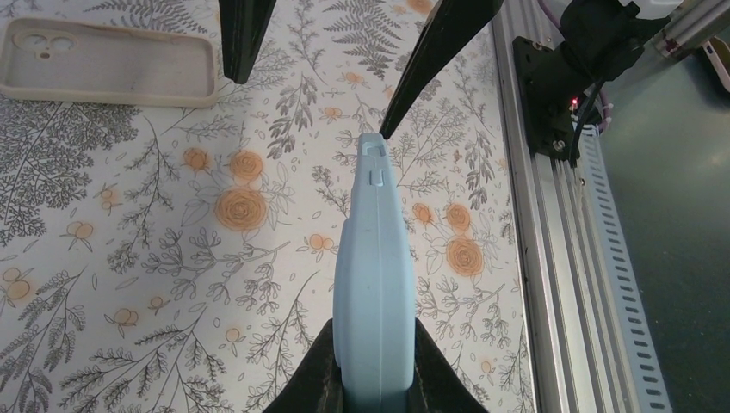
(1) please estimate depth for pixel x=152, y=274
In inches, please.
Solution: Pixel x=152, y=274 appears at a camera distance of 10.0 inches.
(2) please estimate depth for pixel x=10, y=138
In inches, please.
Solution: Pixel x=10, y=138 appears at a camera distance of 10.3 inches.
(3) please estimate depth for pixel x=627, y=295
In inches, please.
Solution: Pixel x=627, y=295 appears at a camera distance of 15.3 inches.
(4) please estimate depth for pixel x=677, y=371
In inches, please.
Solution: Pixel x=677, y=371 appears at a camera distance of 14.5 inches.
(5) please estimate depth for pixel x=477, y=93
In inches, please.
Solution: Pixel x=477, y=93 appears at a camera distance of 18.2 inches.
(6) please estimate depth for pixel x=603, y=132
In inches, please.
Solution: Pixel x=603, y=132 appears at a camera distance of 20.0 inches.
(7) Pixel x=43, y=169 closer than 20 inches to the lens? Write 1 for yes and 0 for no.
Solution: 1
